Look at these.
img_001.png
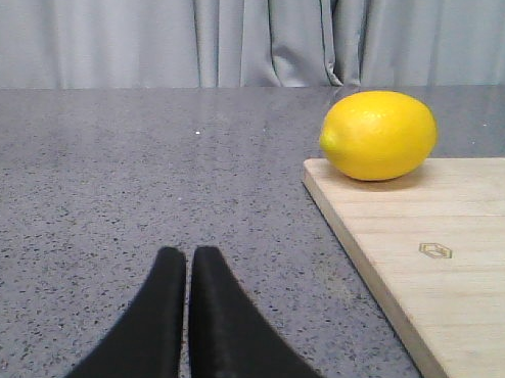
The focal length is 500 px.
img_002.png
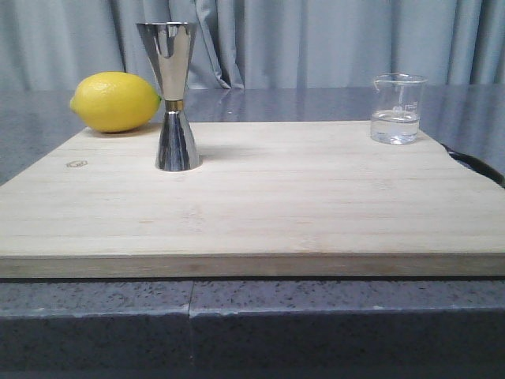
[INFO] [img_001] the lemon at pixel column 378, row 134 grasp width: 8.1 cm
